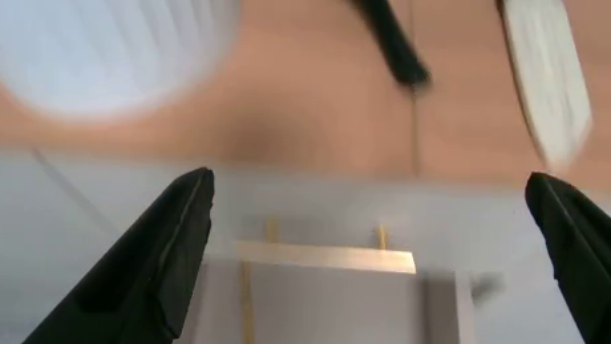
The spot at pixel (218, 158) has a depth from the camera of 27.8 centimetres.
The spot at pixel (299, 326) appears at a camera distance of 61.8 centimetres.
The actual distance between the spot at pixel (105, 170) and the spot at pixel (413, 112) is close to 22.3 centimetres.
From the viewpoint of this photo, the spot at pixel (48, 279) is 58.4 centimetres away.
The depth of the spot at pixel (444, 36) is 34.2 centimetres.
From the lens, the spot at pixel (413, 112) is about 30.2 centimetres away.
